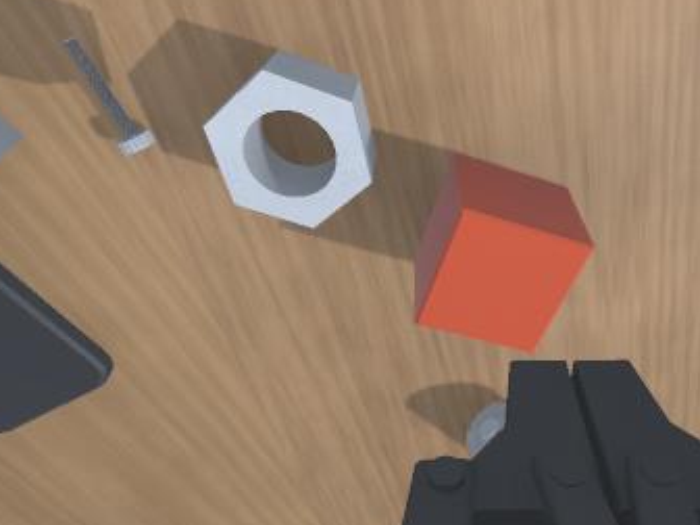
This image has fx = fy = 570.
Q1. Depth of the spot at pixel (696, 38) from the viewer?
A1. Approximately 14.3 cm.

Q2. How far does the spot at pixel (290, 23) lie from the point of view of this shot?
A2. 15.6 cm, roughly.

Q3. Estimate depth: the block at (498, 255).
A3. That's 14.5 cm.

